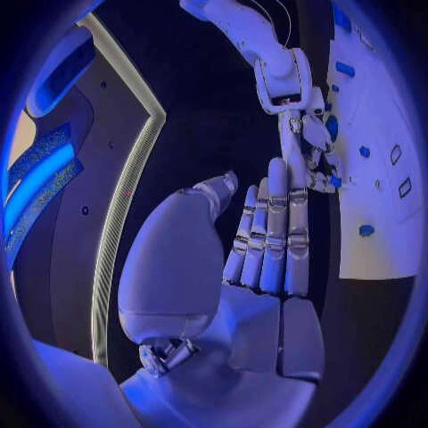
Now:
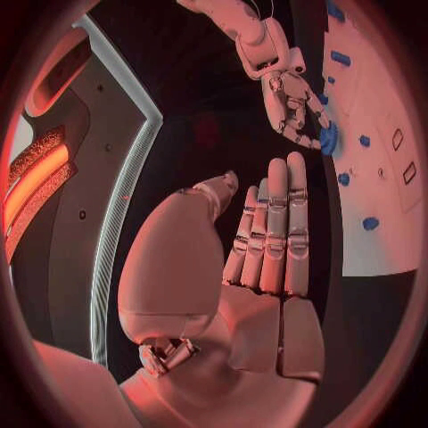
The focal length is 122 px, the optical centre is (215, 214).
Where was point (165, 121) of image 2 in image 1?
[168, 119]
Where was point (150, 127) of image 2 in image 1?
[153, 125]
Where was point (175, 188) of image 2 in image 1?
[175, 188]
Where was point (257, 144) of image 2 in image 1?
[260, 147]
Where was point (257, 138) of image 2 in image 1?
[260, 140]
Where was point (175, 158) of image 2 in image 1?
[178, 157]
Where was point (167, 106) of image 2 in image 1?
[170, 104]
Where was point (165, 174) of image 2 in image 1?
[168, 172]
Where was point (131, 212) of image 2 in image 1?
[133, 209]
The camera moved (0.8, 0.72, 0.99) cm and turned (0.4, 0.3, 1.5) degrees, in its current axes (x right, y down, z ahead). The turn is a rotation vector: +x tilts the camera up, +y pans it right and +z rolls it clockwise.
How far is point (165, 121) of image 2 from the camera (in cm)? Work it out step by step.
In image 1: (168, 119)
Lens distortion: too large to triangulate
Depth ≈ 147.5 cm
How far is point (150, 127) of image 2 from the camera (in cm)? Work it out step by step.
In image 1: (153, 125)
Lens distortion: too large to triangulate
Depth ≈ 137.9 cm
